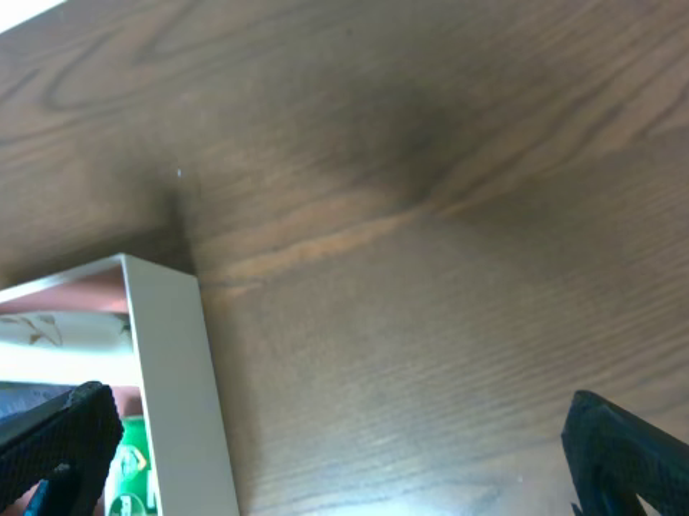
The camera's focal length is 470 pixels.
Seen from the camera, the surface at (x=405, y=36) lies at a depth of thirty-eight centimetres.
The surface at (x=9, y=86) appears at a camera distance of forty-five centimetres.
Of the two, the surface at (x=20, y=65) and the surface at (x=603, y=437), the farther is the surface at (x=20, y=65).
The surface at (x=293, y=82) appears at a camera distance of thirty-nine centimetres.
The surface at (x=389, y=58) lies at roughly thirty-seven centimetres from the camera.
Measured point to point, the surface at (x=10, y=135) and the surface at (x=389, y=58) are thirty-six centimetres apart.
The surface at (x=603, y=437) and the surface at (x=293, y=82) are thirty-six centimetres apart.
